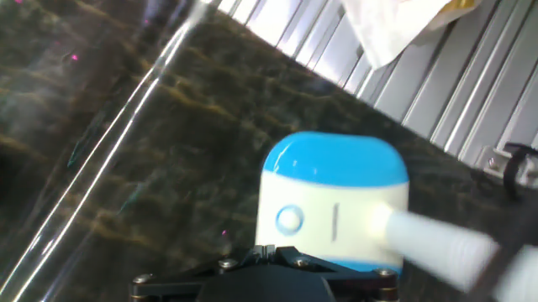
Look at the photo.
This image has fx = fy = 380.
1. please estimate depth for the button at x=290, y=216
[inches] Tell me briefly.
Maybe 14.8 inches.
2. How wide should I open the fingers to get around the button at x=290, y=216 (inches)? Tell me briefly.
About 1.1 inches, judging by the image.
